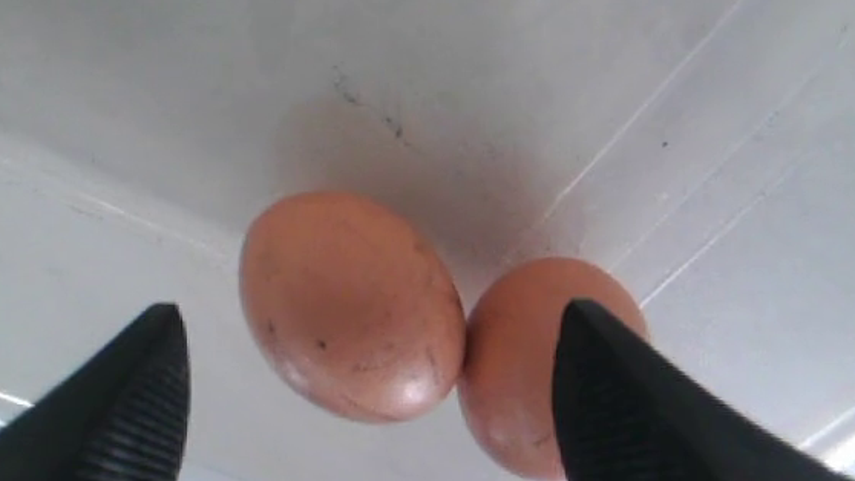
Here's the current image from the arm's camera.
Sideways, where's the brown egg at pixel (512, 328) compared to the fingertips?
About 2.8 centimetres right, I think.
